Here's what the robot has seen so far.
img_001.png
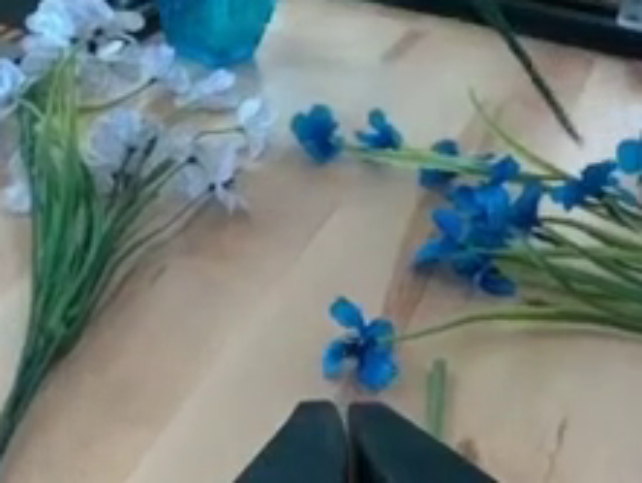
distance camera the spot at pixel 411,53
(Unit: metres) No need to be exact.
approx. 0.66 meters

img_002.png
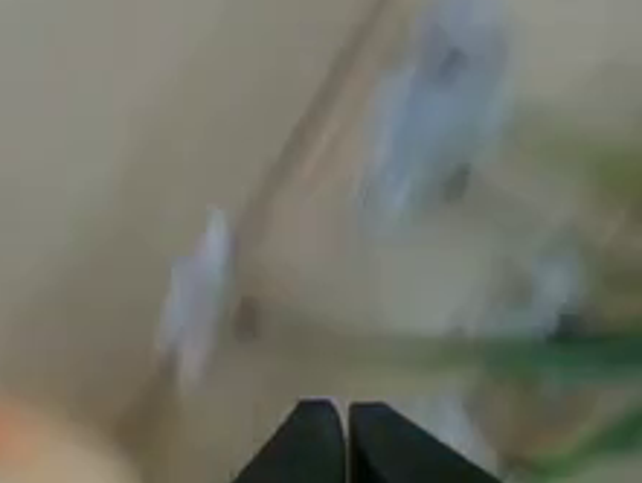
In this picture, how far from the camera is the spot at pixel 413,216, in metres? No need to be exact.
approx. 0.20 meters

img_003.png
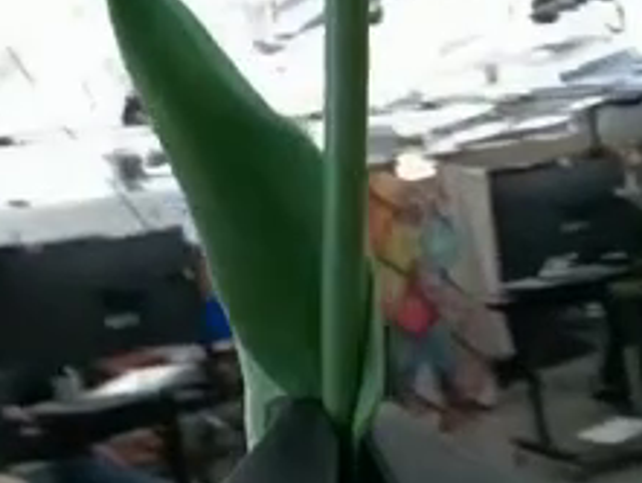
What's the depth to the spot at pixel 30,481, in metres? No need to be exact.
approx. 2.87 meters

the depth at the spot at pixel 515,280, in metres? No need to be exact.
approx. 4.75 meters

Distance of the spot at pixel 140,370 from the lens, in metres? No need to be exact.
approx. 3.36 meters

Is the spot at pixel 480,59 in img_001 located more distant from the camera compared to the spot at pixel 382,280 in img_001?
yes

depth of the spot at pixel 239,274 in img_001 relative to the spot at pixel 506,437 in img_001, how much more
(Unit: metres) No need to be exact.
approx. 0.06 meters

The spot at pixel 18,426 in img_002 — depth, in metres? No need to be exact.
approx. 0.17 meters

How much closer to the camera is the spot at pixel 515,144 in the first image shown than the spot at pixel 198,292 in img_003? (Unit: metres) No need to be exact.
2.84 meters

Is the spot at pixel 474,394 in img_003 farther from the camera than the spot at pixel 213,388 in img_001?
yes

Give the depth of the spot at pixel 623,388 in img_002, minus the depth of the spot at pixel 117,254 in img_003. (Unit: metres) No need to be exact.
-3.15 meters

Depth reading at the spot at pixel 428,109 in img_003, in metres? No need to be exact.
approx. 4.96 meters

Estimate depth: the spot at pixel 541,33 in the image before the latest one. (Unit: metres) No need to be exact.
approx. 0.21 meters

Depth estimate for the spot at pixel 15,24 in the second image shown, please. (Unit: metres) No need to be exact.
approx. 0.20 meters

